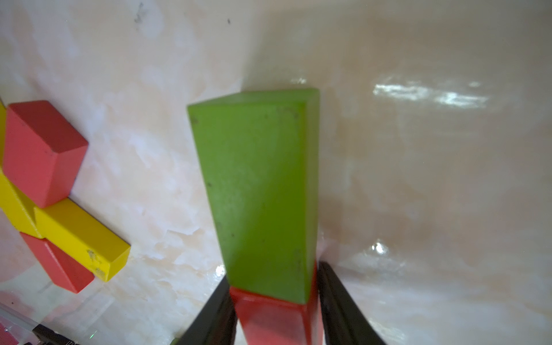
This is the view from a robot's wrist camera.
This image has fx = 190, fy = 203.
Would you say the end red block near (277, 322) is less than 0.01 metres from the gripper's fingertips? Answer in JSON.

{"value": false}

